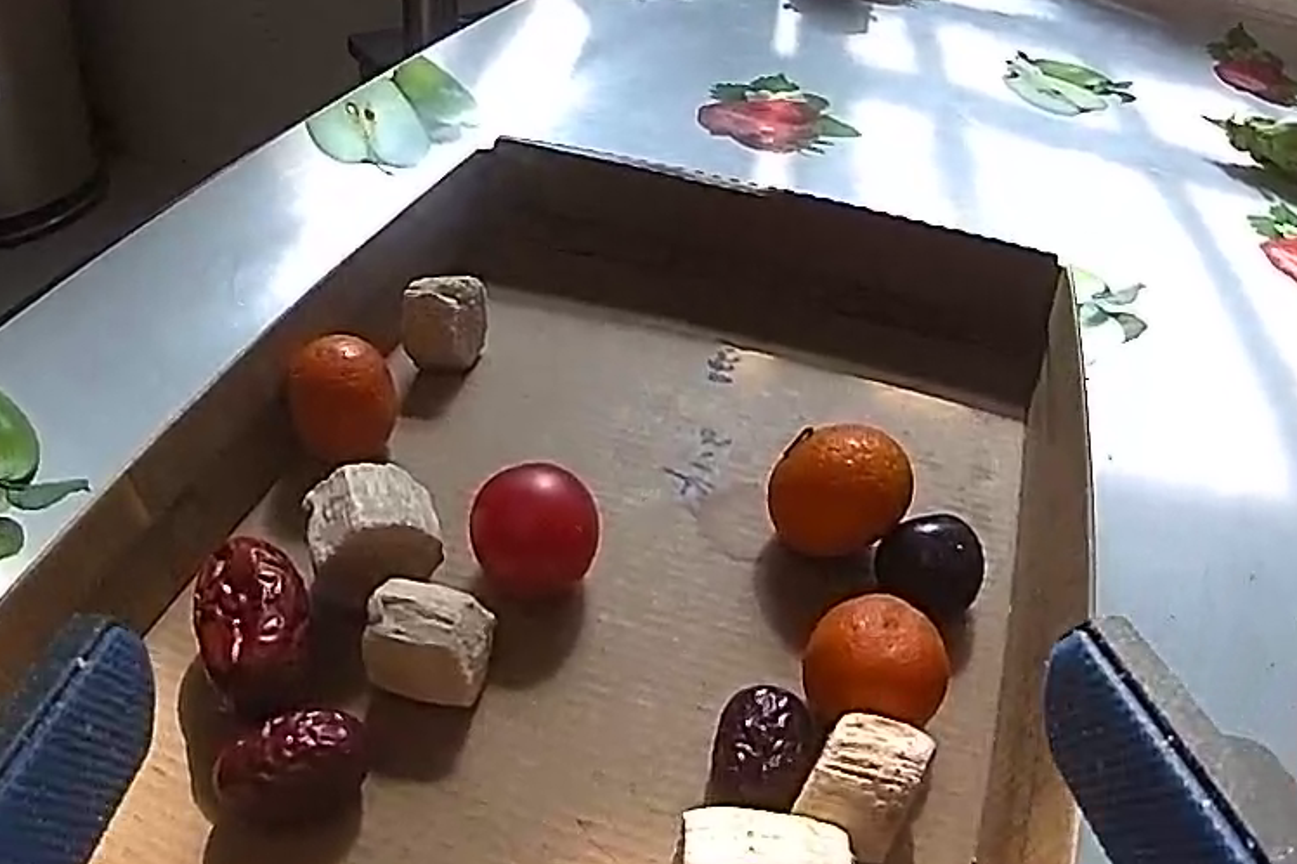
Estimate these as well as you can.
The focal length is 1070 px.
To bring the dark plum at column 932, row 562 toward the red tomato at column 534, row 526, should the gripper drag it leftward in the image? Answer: Yes
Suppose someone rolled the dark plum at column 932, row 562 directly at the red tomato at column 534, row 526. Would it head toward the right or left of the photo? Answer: Left
